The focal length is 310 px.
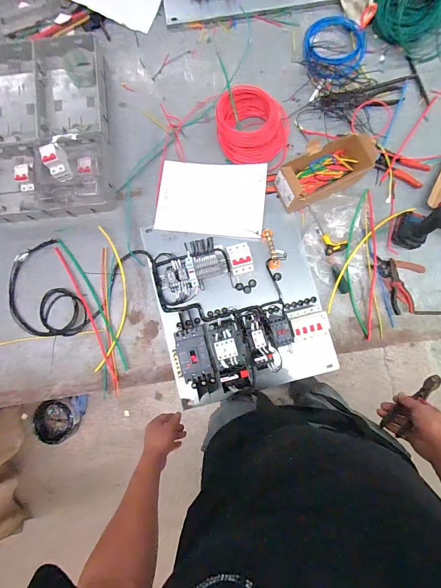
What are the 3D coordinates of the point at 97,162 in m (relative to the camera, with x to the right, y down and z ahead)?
(-0.322, -0.345, 0.800)

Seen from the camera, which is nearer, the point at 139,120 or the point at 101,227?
the point at 101,227

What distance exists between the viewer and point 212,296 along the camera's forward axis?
0.81 meters

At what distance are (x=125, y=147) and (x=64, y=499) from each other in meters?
1.48

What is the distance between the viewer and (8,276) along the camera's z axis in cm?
83.4

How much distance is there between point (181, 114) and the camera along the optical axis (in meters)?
0.90

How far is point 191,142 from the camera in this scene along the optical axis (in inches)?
34.05

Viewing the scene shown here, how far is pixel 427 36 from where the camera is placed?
857 millimetres

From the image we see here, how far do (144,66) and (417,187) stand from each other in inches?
33.68

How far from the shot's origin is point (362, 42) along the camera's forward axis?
88.8 cm

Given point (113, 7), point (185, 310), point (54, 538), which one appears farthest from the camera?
point (54, 538)

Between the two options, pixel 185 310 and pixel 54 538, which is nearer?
pixel 185 310

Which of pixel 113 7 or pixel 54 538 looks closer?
pixel 113 7

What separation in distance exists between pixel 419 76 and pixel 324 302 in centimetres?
72.9

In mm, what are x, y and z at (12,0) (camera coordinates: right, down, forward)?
(-640, -900, 938)

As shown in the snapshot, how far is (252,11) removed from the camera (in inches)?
35.62

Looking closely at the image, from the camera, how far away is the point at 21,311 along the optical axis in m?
0.82

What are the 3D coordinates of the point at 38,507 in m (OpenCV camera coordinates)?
(-0.786, 0.922, 1.316)

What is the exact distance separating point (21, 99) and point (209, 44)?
1.889 feet

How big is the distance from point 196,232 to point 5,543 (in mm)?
1480

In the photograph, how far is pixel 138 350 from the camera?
0.82 meters

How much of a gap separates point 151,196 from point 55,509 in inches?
55.31

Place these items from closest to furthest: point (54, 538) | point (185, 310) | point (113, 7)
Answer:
point (185, 310)
point (113, 7)
point (54, 538)
